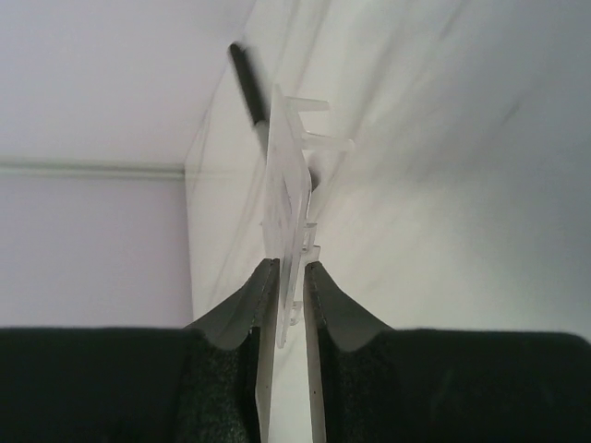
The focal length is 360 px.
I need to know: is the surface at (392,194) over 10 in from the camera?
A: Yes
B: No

B

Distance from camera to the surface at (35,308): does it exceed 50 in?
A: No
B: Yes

A

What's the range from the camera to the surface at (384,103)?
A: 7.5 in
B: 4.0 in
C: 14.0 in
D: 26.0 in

A

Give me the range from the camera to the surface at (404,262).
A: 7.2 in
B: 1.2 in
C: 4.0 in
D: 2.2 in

A

